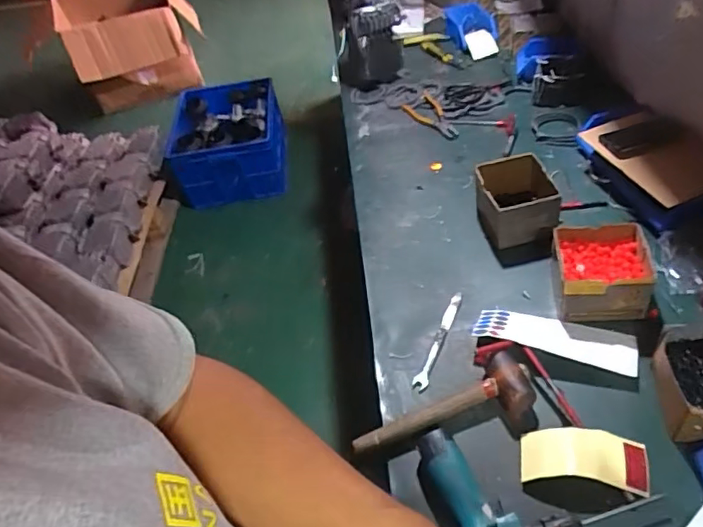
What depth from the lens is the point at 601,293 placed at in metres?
0.805

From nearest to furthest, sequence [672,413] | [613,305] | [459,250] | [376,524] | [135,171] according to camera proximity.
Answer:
[376,524], [672,413], [613,305], [459,250], [135,171]

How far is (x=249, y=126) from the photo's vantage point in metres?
2.525

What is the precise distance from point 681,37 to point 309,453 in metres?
1.580

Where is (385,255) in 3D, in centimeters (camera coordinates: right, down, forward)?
(7.2, -1.7, 108.8)

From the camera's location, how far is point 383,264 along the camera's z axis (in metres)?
1.067

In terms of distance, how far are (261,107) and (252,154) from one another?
469 millimetres

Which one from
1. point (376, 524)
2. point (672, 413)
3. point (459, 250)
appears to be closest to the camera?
point (376, 524)

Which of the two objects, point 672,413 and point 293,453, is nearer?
point 293,453

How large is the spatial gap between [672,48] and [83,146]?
2316 mm

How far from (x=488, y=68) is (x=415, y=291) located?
84.3 cm

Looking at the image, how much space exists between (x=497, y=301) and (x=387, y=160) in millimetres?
509

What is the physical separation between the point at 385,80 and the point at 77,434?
4.784 ft

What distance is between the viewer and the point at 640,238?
84.2 cm

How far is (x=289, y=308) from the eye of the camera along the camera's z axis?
211.9cm

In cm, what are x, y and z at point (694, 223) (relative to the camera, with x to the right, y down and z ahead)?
(70.6, -8.2, 100.9)

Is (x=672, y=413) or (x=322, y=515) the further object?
(x=672, y=413)

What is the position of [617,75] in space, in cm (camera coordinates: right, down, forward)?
(65.8, -46.8, 124.7)

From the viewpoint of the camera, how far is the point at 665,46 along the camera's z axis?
4.707ft

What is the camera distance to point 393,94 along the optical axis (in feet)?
4.860

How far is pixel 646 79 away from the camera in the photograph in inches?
61.42

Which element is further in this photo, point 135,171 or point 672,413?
point 135,171

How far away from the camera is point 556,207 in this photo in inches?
37.49
